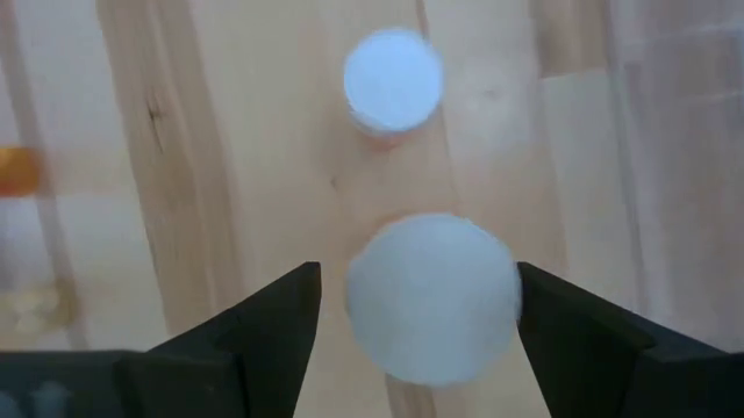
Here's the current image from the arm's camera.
<question>Which vertical way does the arm shift, in its camera's picture, to aim straight at the small bottle at (393, 79)?</question>
<answer>up</answer>
<question>how far ahead along the gripper direction is the small bottle at (393, 79)
Answer in millimetres. Number only.</question>
<answer>16</answer>
<question>The white cap at (433, 297): offset from the fingertips, in the hand frame? Answer in millimetres. Number only. Count left and down and forward as positive.</question>
<answer>(-5, +0, -11)</answer>
<question>What's the sideways correction so the jaws line up with the small bottle at (393, 79)? Answer in millimetres. Number only. Use signs: + is left.</question>
<answer>+5</answer>
